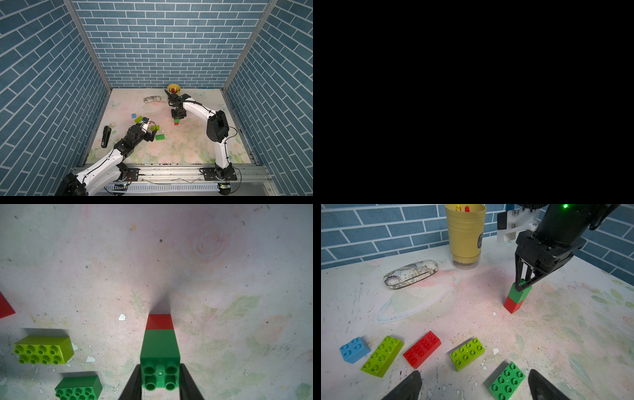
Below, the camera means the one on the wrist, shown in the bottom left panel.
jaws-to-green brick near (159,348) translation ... right 0.001 m / up 0.017 m / forward 0.005 m
